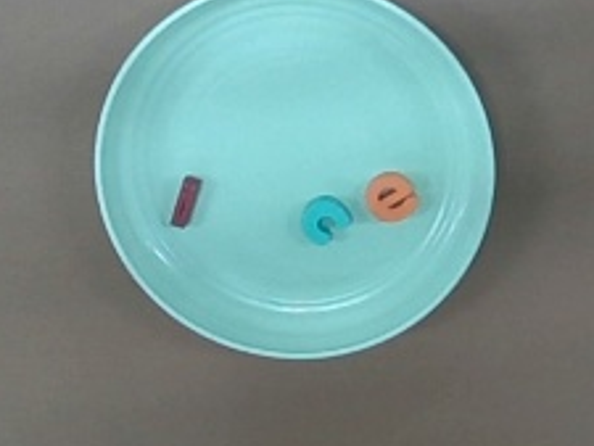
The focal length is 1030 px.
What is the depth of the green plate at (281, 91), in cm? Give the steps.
Real size ≈ 19.6 cm
Edges: (96, 168), (492, 168)
Size in the image = 492 - 96 = 396 px
Distance = focal length × real size / size in the image = 1030 × 19.6 / 396 = 51.0 cm
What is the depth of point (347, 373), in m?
0.563
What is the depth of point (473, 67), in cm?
51.2
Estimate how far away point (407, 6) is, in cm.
50.4
